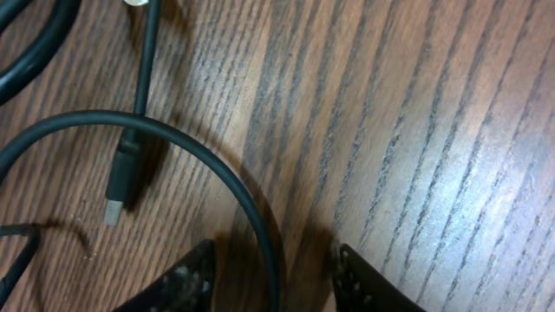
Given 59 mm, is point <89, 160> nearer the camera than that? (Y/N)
N
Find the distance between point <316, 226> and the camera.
97 mm
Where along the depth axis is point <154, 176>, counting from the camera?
100 mm
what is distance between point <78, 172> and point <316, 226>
88 mm
